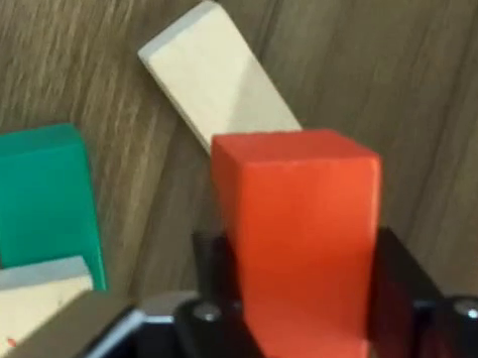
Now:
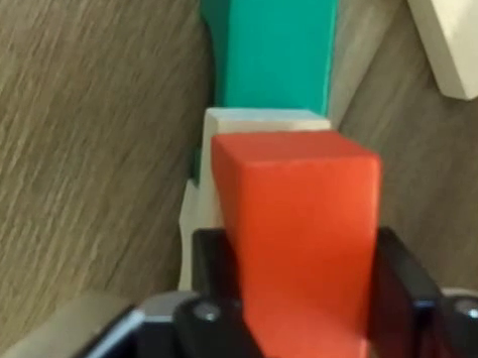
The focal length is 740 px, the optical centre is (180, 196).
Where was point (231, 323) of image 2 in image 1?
on the gripper
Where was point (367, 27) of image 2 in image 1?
[149, 148]
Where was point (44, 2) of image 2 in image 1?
out of view
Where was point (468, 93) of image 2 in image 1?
hidden
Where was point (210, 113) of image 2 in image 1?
out of view
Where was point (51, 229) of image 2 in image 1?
out of view
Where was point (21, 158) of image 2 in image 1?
out of view
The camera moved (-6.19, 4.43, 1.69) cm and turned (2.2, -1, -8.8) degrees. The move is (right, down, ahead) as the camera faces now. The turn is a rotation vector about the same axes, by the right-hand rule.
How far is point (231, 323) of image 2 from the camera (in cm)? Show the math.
In image 1: it moves with the camera, so can't triangulate
Depth ≈ 11.9 cm
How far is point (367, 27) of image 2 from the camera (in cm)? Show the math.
In image 1: (149, 148)
Lens distortion: small
With the camera's turn undone = (149, 148) rotated by (-2.2, 1, 8.8) degrees = (167, 173)
Disparity in x = 167 - 367 = -200 px
Pixels from centre = 167 - 180 = -13 px
Depth = (focal length · move right - pixels from centre · move ahead) / disparity = (740 · (-6.19) - (-13) · 1.69) / (-200) = (-4580.6 - (-21.97)) / (-200) = -4558.63 / (-200) = 22.8 cm
